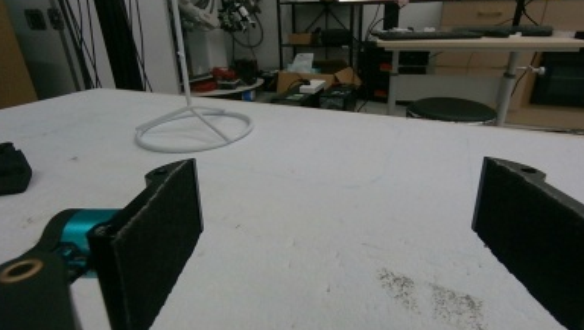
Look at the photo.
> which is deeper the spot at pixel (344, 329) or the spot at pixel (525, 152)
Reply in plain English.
Of the pair the spot at pixel (344, 329) and the spot at pixel (525, 152), the one farther out is the spot at pixel (525, 152).
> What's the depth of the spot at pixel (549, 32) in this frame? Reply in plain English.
Along the camera's viewing axis, the spot at pixel (549, 32) is 139.6 cm out.
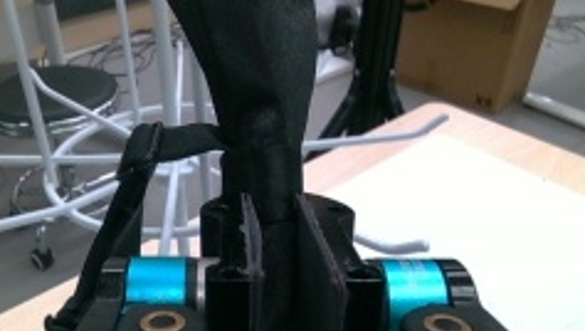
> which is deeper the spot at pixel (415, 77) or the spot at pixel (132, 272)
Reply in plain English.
Of the pair the spot at pixel (415, 77) and the spot at pixel (132, 272), the one farther out is the spot at pixel (415, 77).
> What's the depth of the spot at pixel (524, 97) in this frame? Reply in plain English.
Along the camera's viewing axis, the spot at pixel (524, 97) is 218.3 cm out.
